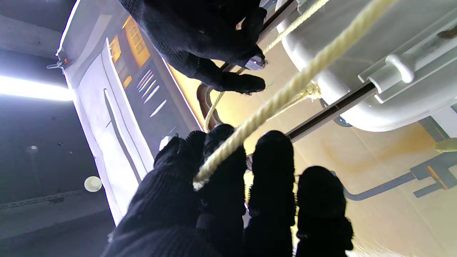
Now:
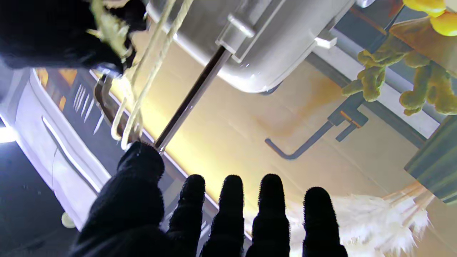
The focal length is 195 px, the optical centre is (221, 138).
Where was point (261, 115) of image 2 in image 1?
[331, 145]
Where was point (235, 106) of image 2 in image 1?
hidden
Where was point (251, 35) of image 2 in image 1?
[409, 80]
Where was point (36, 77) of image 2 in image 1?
[108, 52]
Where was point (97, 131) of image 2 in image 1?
[154, 115]
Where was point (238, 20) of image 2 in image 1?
[402, 63]
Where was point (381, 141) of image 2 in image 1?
out of view
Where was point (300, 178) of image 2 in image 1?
[359, 222]
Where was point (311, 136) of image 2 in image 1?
[384, 183]
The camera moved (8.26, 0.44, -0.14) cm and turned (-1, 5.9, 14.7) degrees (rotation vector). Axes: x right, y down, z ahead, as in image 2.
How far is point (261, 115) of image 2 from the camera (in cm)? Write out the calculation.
Same point in image 1: (331, 145)
Lens distortion: small
With the camera's turn undone = (331, 145) rotated by (1, -5.9, -14.7) degrees = (304, 117)
Disparity in x = 304 - 261 = 43 px
Pixels from centre = 304 - 221 = 83 px
Depth = (focal length × move right - pixels from centre × move ahead) / disparity = (195 × 8.26 - 83 × (-0.14)) / 43 = (1610.7 - (-11.62)) / 43 = 1622.32 / 43 = 37.7 cm
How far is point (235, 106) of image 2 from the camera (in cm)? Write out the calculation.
Same point in image 1: hidden, so can't triangulate
Depth by eye ≈ 39.2 cm
